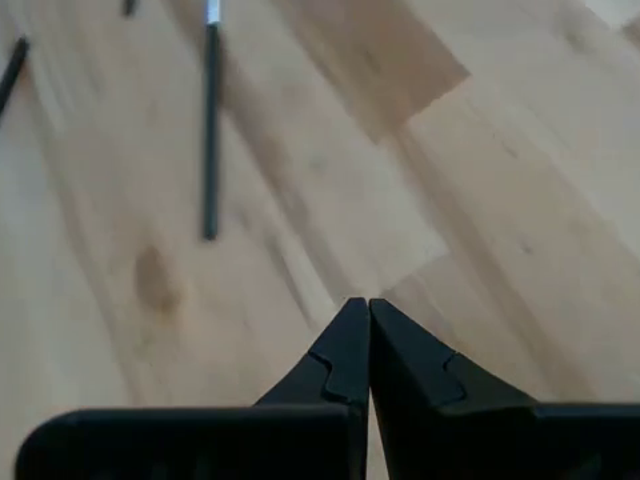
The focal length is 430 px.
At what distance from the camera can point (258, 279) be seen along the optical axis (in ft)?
0.551

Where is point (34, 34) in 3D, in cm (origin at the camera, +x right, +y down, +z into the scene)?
(-17.3, -12.5, 26.2)

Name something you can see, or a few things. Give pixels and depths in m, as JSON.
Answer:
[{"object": "dark brush", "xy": [211, 127], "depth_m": 0.194}]

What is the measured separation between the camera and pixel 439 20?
0.166m

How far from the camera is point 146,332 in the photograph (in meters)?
0.181

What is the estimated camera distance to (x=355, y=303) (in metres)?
0.100

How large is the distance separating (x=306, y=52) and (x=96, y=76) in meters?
0.123

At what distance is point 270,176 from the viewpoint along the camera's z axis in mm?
177

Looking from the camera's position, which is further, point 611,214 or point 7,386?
point 7,386

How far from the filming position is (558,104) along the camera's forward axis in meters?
0.142

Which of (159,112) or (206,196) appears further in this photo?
(159,112)

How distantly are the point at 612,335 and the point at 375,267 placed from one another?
75 mm

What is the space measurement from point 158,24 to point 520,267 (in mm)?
210

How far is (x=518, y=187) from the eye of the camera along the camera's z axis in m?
0.141

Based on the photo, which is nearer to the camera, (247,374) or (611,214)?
(611,214)

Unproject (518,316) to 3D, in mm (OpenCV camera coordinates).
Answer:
(62, 24, 132)

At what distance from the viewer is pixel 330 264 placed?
159mm

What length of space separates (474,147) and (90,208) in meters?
0.177
